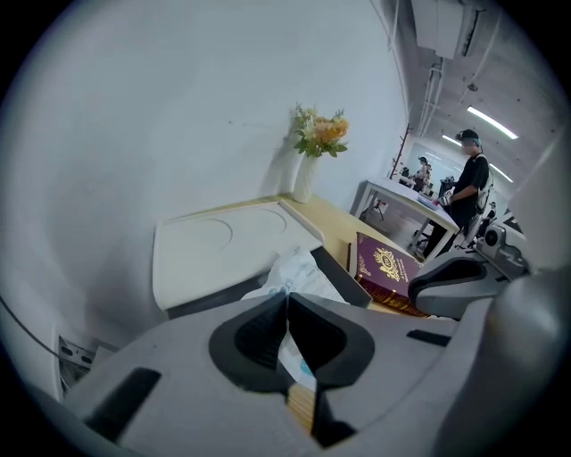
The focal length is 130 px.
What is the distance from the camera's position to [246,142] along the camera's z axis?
1.068ft

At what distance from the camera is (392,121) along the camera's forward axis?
3.684ft

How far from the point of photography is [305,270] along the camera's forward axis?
135 millimetres

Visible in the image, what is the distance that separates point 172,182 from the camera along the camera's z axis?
250 millimetres

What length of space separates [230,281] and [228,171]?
308 millimetres

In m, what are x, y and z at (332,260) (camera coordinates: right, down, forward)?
(0.078, 0.053, 0.214)

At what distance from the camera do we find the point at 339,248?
33.6cm

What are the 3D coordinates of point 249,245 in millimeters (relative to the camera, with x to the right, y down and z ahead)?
(-51, 24, 188)

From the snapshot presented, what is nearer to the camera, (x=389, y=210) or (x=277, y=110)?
(x=277, y=110)

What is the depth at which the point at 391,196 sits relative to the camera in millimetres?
1109

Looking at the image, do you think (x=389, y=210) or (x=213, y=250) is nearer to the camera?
(x=213, y=250)

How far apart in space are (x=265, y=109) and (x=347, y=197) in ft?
3.468

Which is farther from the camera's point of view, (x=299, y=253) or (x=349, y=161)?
(x=349, y=161)

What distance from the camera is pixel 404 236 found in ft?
6.651

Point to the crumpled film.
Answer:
(294, 278)

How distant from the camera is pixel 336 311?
0.070 metres

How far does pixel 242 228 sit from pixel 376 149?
1.549 m

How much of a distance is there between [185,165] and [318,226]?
38.6 centimetres
